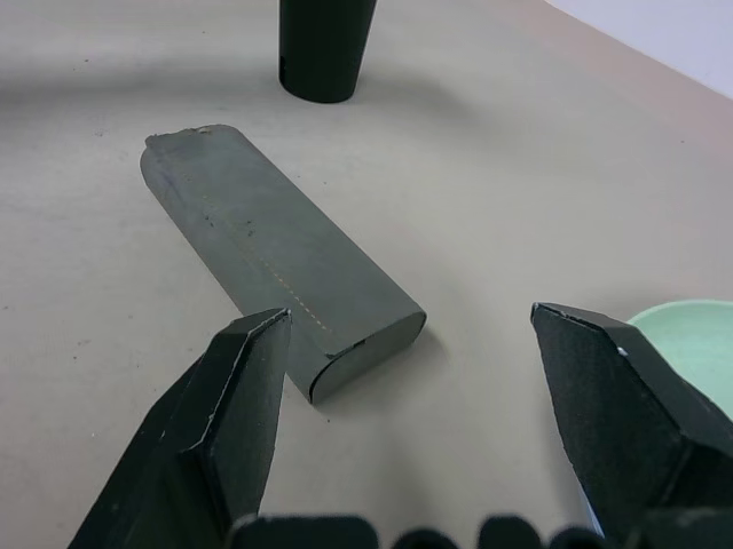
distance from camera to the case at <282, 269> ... 161 millimetres
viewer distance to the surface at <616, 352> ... 72 millimetres
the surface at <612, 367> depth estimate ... 73 millimetres
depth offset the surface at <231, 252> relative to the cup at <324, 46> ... -107 millimetres
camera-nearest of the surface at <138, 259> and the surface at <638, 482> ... the surface at <638, 482>
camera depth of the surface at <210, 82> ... 295 millimetres
